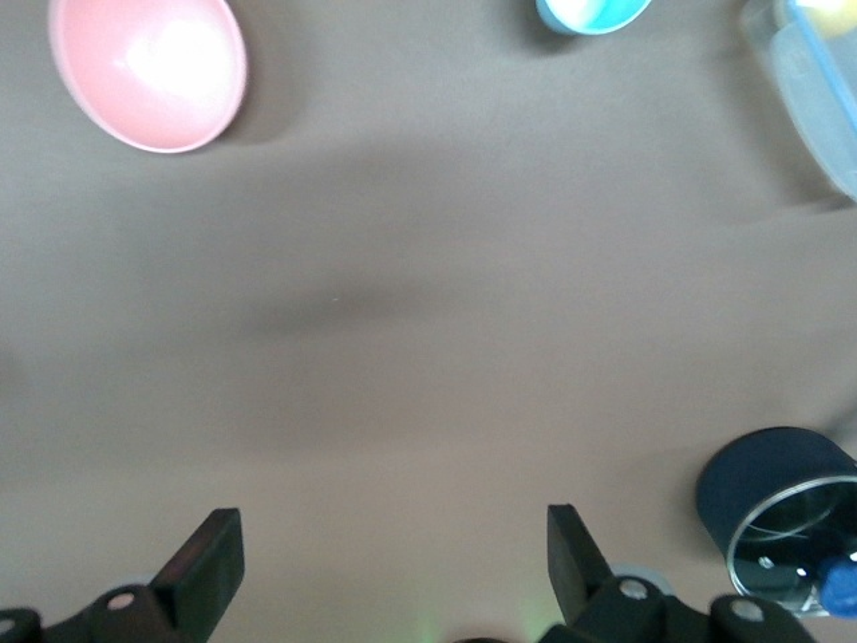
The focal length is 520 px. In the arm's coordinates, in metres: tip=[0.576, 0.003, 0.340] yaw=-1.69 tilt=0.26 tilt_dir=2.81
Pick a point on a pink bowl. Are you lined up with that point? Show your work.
Pink bowl: at (147, 70)
Going straight down, the gripper lands at: (435, 258)
Offset right in the image ≈ -0.229 m
Offset up in the image ≈ 0.159 m
Image right, in the arm's axes = (cos(yaw), sin(yaw)) = (cos(-1.69), sin(-1.69)) = (-0.119, -0.993)
Image up, in the arm's axes = (-sin(yaw), cos(yaw)) = (0.993, -0.119)
Move = offset right × image right + offset up × image up = -0.229 × (-0.119, -0.993) + 0.159 × (0.993, -0.119) = (0.185, 0.208) m
Target = tip + move = (0.576, 0.003) + (0.185, 0.208) = (0.761, 0.211) m
Distance to move = √(0.185² + 0.208²) = 0.278 m
Lined up (within 0.02 m)? 0.278 ≥ 0.02, so no
